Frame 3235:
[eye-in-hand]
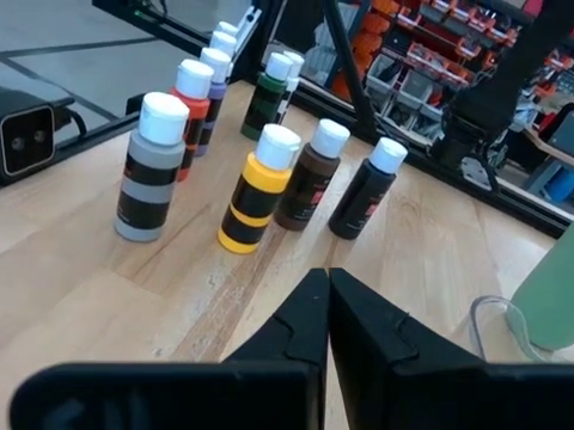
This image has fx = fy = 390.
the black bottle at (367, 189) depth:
34.8 centimetres
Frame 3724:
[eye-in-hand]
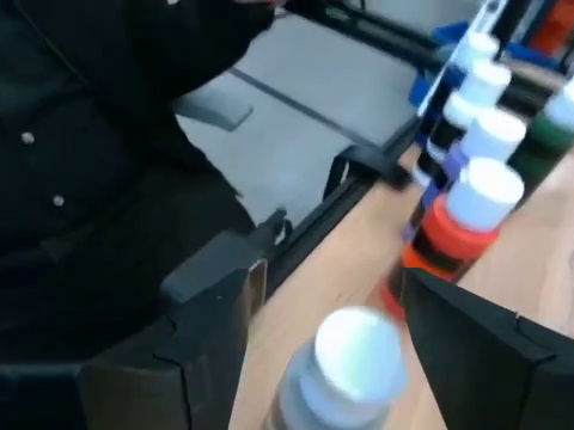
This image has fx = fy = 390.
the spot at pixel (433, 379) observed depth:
8.8 centimetres
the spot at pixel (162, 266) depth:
49.7 centimetres
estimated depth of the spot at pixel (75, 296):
44.1 centimetres
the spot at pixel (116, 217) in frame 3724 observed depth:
51.7 centimetres
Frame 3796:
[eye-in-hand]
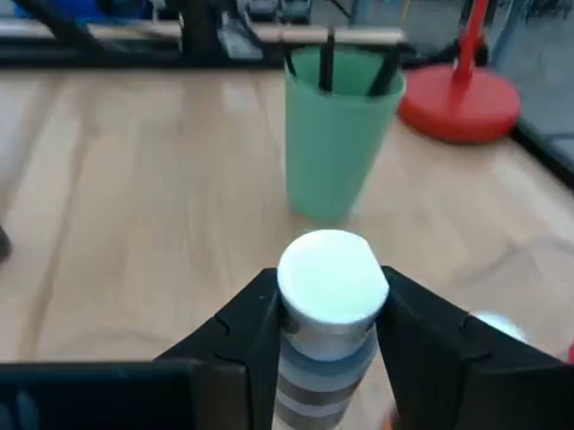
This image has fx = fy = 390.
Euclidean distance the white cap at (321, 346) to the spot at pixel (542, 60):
380.9 centimetres
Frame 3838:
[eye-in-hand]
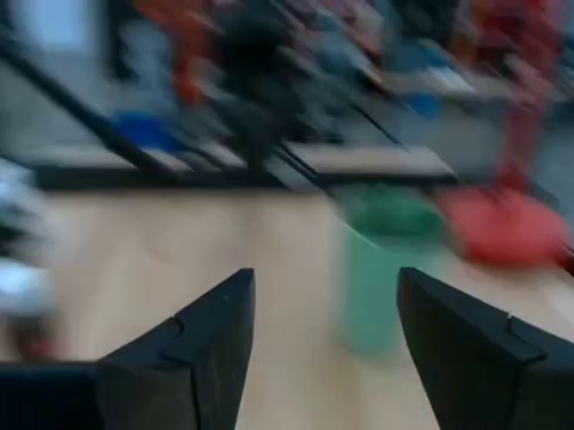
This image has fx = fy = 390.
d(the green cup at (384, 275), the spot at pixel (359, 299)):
3.8 centimetres
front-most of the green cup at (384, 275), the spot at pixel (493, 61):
the green cup at (384, 275)
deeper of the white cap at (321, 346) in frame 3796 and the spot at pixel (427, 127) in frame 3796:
the spot at pixel (427, 127) in frame 3796
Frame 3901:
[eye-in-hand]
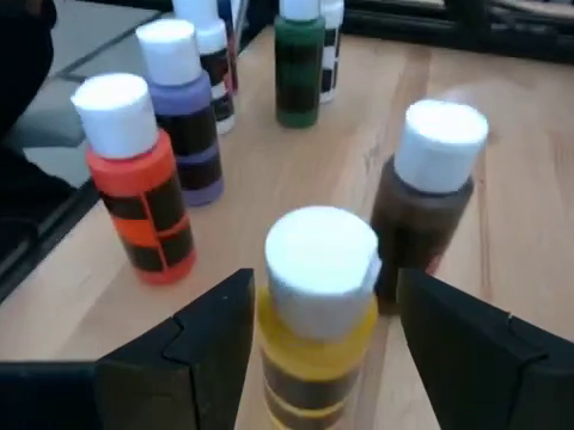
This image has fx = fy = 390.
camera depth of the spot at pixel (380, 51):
39.1 centimetres
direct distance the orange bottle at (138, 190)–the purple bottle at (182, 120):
5.5 centimetres
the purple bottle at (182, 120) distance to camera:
19.1 centimetres
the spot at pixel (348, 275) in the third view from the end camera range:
8.6 centimetres
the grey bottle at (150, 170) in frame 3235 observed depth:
23.7 centimetres
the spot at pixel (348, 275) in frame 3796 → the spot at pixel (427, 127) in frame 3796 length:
40.9 centimetres
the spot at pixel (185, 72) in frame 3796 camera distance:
51.8 centimetres
